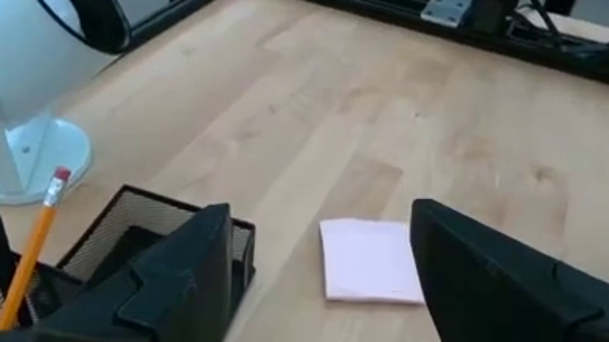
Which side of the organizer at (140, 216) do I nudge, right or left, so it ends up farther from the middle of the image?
Right.
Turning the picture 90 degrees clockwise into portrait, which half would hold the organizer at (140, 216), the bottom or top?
Top.
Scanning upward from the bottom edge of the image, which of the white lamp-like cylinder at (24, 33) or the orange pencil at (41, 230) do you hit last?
The white lamp-like cylinder.
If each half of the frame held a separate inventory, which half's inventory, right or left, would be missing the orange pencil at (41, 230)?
Right.
